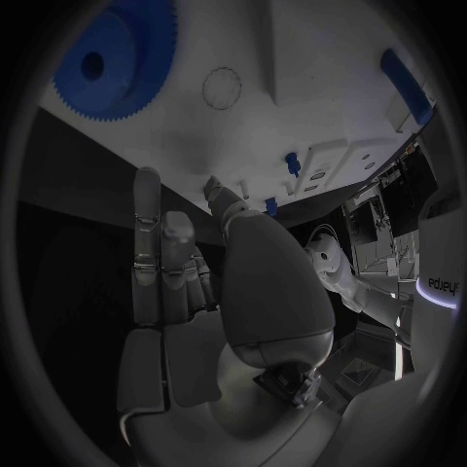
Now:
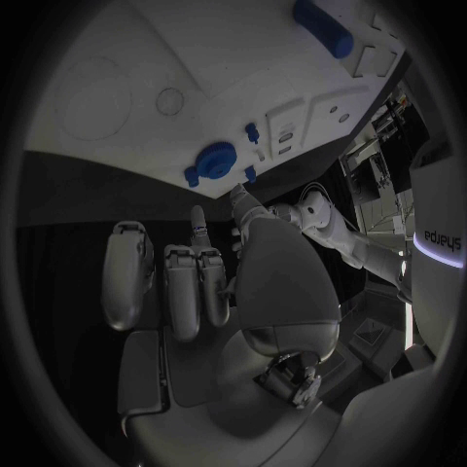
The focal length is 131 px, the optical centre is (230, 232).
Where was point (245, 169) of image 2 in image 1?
[266, 200]
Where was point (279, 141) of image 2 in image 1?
[311, 178]
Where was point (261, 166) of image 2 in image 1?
[282, 200]
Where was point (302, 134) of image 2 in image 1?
[330, 175]
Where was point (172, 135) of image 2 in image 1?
[208, 137]
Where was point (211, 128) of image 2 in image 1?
[254, 145]
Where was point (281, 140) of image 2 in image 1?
[313, 178]
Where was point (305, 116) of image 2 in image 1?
[341, 158]
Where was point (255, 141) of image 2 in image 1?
[295, 174]
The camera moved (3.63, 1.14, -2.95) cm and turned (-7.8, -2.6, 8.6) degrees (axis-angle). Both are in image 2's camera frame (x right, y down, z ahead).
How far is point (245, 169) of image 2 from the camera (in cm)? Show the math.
Match in image 1: (266, 200)
Lens distortion: too large to triangulate
Estimated depth: about 24.6 cm
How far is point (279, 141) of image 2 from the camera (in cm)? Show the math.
Match in image 1: (311, 178)
Lens distortion: too large to triangulate
Estimated depth: about 17.8 cm
